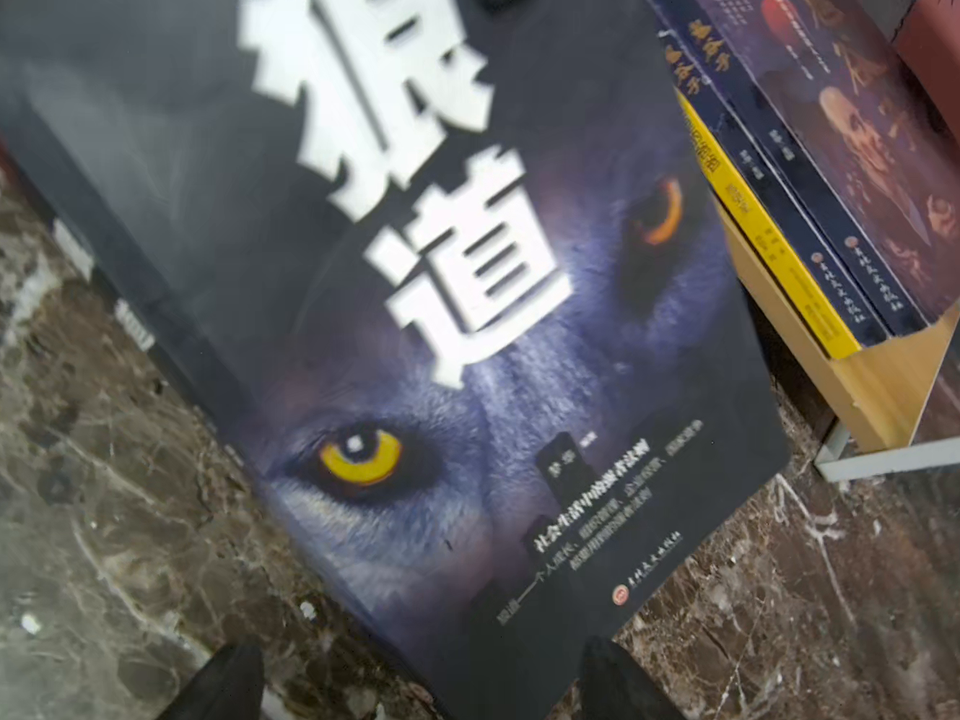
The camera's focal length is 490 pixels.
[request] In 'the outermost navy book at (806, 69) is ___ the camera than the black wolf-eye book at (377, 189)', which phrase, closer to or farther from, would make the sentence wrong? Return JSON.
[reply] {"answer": "closer to"}
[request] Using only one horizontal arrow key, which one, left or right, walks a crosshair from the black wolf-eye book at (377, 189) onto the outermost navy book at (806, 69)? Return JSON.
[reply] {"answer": "right"}
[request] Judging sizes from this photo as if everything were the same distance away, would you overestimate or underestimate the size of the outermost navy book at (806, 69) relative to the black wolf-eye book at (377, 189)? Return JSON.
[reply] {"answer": "underestimate"}
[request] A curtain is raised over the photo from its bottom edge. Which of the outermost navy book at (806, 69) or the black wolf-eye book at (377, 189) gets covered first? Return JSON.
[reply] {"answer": "the black wolf-eye book"}
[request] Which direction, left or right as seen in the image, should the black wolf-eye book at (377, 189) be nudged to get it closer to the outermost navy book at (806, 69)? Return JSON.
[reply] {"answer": "right"}
